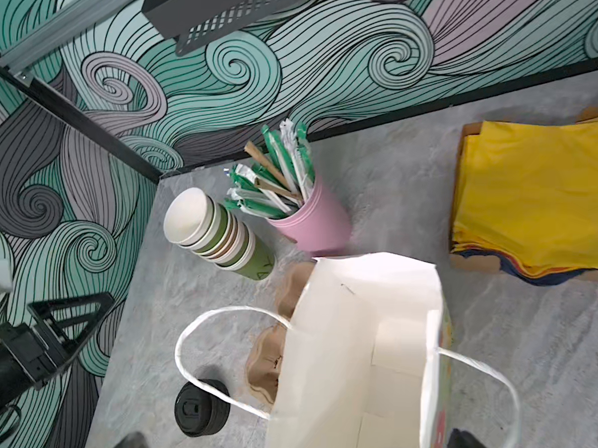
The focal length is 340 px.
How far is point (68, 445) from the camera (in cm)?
77.6
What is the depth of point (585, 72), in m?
0.540
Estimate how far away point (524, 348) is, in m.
0.442
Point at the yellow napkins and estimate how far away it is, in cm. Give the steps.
Pixel: (557, 196)
Edges: (558, 126), (558, 283)
Size in pixels = 283 - 126 = 157 px
Real size ~ 21.4 cm
Distance = focal length * real size / size in pixels = 340 * 21.4 / 157 = 46.3 cm
